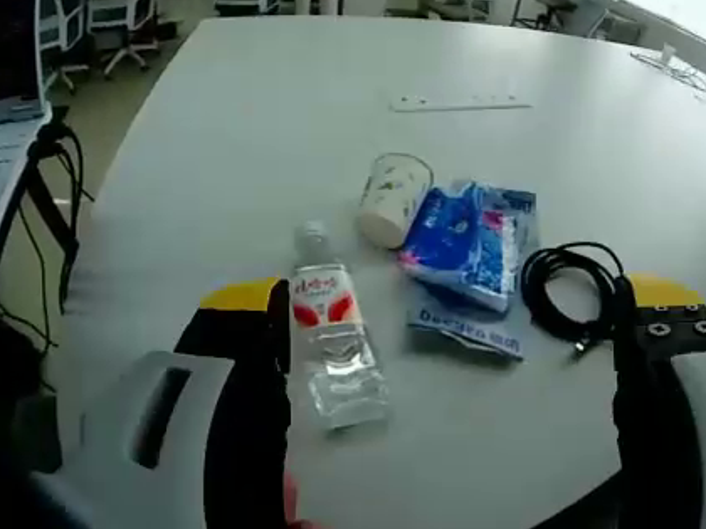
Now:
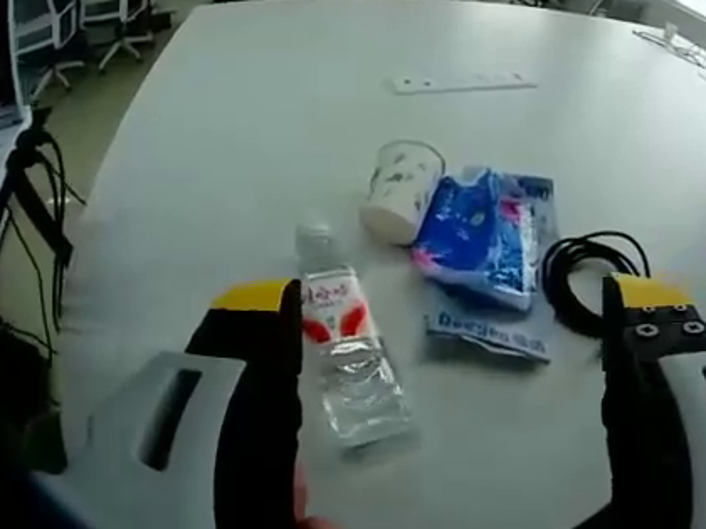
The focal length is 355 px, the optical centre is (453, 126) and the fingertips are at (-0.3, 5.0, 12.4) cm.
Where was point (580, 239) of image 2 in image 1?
[558, 249]
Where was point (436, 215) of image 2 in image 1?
[423, 223]
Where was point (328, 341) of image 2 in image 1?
[316, 325]
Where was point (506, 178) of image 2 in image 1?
[491, 191]
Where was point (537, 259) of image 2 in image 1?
[516, 266]
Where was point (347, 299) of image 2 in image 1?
[336, 290]
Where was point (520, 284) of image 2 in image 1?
[498, 287]
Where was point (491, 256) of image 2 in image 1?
[471, 259]
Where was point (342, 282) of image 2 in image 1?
[332, 275]
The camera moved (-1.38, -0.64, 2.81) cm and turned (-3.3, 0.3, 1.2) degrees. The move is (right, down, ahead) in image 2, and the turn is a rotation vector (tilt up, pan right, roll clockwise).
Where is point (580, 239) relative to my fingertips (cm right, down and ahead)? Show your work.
Match in image 1: (558, 249)
Lens distortion: significant, but it mostly cancels in the depth
Corrected for the turn = (558, 249) rotated by (3.3, -0.3, -1.2) degrees = (556, 224)
Shift in x = 556 − 580 = -24 px
Pixels from centre = 556 − 453 = 103 px
Depth = (focal length × move right − pixels from centre × move ahead) ÷ shift = (355 × (-1.38) − 103 × 2.81) ÷ (-24) = (-489.9 − 289.43) ÷ (-24) = -779.33 ÷ (-24) = 32.5 cm
Right of the camera ≈ 12.7 cm
Down from the camera ≈ 11.2 cm
Offset = (right, down, depth) − fingertips = (12.7, 11.2, 32.5) − (-0.3, 5.0, 12.4) = (13.0, 6.2, 20.1) cm
Between the fingers? no
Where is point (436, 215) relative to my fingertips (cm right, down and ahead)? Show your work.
Match in image 1: (423, 223)
Lens distortion: small
Corrected for the turn = (423, 223) rotated by (3.3, -0.3, -1.2) degrees = (423, 202)
Shift in x = 423 − 436 = -13 px
Pixels from centre = 423 − 453 = -30 px
Depth = (focal length × move right − pixels from centre × move ahead) ÷ shift = (355 × (-1.38) − (-30) × 2.81) ÷ (-13) = (-489.9 − (-84.3)) ÷ (-13) = -405.6 ÷ (-13) = 31.2 cm
Right of the camera ≈ -1.5 cm
Down from the camera ≈ 8.0 cm
Offset = (right, down, depth) − fingertips = (-1.5, 8.0, 31.2) − (-0.3, 5.0, 12.4) = (-1.2, 3.0, 18.8) cm
Between the fingers? no
